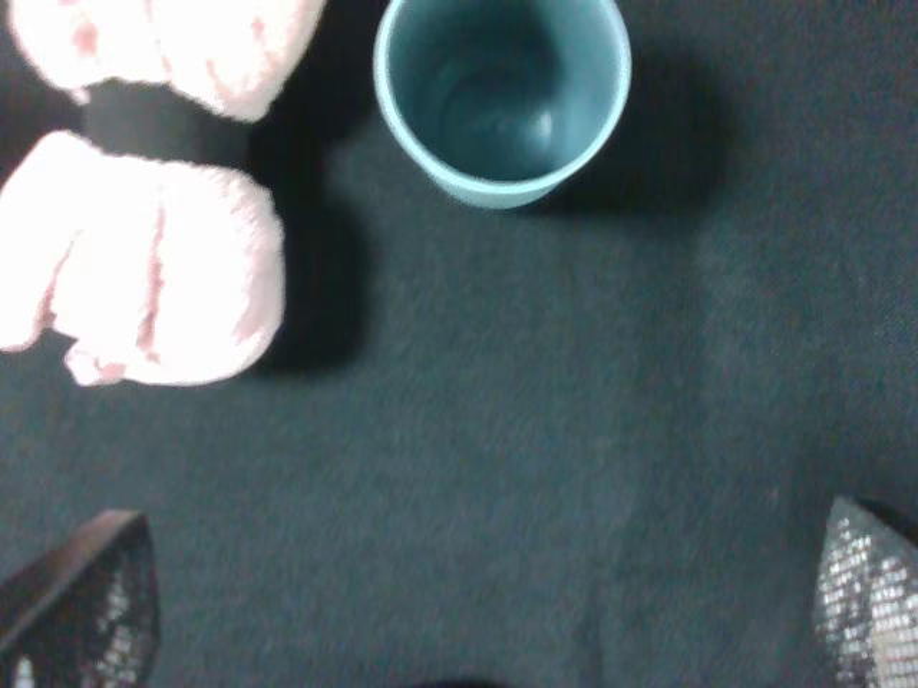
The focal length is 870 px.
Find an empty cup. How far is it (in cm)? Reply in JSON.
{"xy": [501, 93], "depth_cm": 35.7}
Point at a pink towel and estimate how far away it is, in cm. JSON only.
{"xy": [136, 217], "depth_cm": 29.3}
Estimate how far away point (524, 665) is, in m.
0.377
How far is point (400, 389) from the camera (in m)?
0.369
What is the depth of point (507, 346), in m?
0.367
